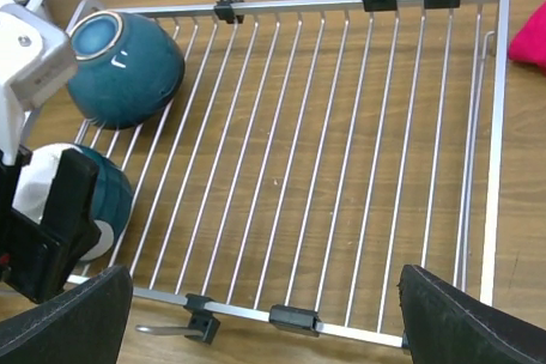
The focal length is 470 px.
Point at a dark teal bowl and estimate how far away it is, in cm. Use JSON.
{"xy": [131, 66], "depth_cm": 43.0}
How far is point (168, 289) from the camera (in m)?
0.434
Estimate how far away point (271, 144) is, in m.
0.470
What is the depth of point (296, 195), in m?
0.439
